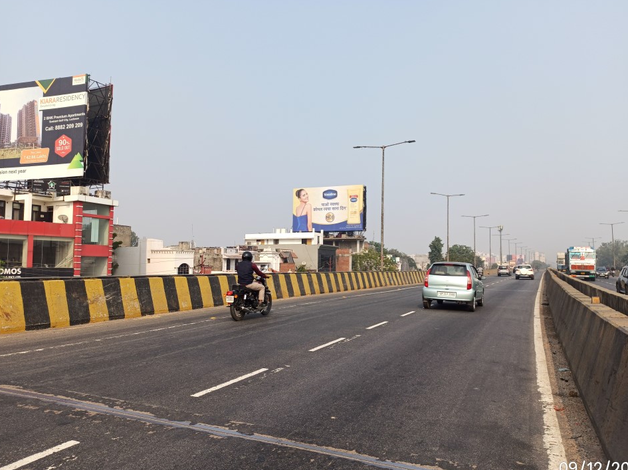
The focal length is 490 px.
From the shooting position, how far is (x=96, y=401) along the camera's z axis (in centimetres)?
551

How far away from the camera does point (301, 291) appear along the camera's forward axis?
951 inches

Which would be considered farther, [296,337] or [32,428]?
[296,337]

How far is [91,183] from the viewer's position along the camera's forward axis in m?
53.0

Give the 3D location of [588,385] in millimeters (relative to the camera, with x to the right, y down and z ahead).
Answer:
(3203, 1754, 5670)

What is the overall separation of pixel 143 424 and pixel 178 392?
1.19m

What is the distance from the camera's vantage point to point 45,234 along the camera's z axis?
47373 millimetres

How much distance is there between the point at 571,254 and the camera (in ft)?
161

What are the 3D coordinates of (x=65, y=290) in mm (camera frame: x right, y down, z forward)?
(-6003, 1353, 11908)

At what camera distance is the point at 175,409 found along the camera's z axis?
209 inches

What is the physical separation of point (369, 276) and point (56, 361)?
28.2 metres

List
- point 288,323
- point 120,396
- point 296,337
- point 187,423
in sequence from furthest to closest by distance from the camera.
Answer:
point 288,323 → point 296,337 → point 120,396 → point 187,423

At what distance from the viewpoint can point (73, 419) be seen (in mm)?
4876

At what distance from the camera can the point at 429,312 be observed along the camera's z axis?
15999 millimetres

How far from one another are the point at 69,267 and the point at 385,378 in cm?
4918

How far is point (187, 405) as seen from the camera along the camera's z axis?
17.8 feet

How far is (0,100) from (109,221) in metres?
17.1

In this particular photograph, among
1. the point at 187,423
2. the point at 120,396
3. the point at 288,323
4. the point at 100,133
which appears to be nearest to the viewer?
the point at 187,423

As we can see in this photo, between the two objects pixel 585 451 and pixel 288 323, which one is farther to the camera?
pixel 288 323

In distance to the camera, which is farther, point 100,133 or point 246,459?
point 100,133

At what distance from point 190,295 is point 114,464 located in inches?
496

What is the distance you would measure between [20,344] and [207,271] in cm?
6659

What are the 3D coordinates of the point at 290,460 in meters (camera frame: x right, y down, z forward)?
(-0.19, 1.85, 4.03)
